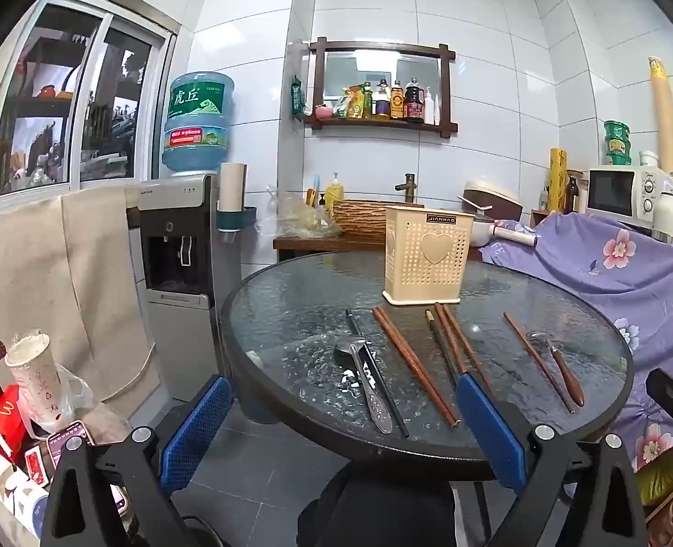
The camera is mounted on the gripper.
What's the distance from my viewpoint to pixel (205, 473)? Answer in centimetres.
74cm

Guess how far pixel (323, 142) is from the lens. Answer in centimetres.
137cm

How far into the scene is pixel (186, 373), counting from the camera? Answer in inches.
40in

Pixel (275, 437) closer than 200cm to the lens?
yes

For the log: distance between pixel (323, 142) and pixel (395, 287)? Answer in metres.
1.17m

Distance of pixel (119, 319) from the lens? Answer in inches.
31in

